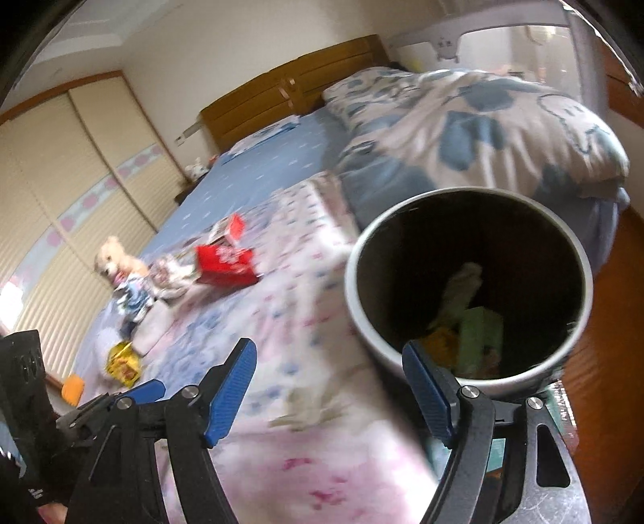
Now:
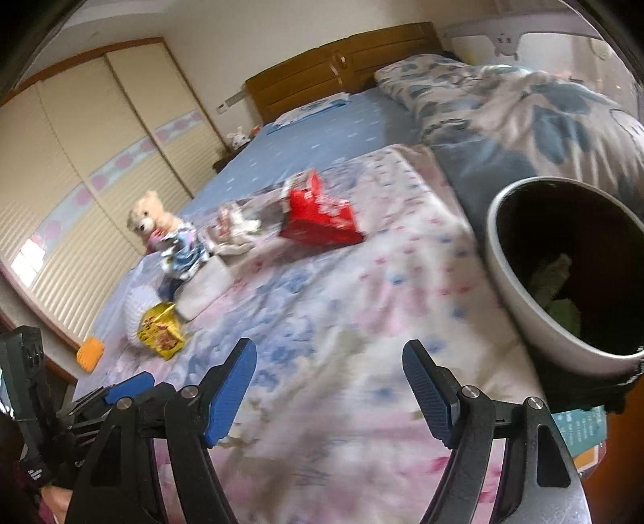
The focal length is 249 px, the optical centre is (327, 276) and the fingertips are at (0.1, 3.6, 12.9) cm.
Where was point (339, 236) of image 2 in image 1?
[239, 280]
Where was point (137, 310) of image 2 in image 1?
[103, 349]
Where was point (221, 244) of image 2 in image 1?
[163, 289]
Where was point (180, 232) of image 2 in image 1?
[130, 282]
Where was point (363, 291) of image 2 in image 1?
[252, 325]
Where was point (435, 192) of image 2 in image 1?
[335, 223]
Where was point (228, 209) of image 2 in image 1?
[164, 260]
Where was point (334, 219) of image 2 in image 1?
[234, 265]
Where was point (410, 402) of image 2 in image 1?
[271, 413]
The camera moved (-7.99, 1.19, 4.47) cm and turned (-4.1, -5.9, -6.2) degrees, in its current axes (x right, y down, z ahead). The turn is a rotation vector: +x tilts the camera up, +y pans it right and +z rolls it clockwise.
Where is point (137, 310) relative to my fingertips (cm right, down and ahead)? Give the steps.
Same point in image 1: (103, 349)
Lens distortion: too large to triangulate
Depth ~ 24.2 cm
Right of the camera ~ -23.8 cm
Down from the camera ~ 4.2 cm
From the fingertips = (right, down, depth) - fingertips = (-23.8, 4.2, 24.2) - (0.1, 3.6, 12.9) = (-23.9, 0.6, 11.3) cm
If I closed now, would that point be between the fingertips? no
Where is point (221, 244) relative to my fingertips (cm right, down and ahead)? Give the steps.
Same point in image 1: (163, 289)
Lens distortion: too large to triangulate
Depth ~ 29.8 cm
Right of the camera ~ -13.7 cm
Down from the camera ~ -4.2 cm
From the fingertips = (right, down, depth) - fingertips = (-13.7, -4.2, 29.8) - (0.1, 3.6, 12.9) = (-13.8, -7.8, 16.9) cm
If I closed now, would that point be between the fingertips? no
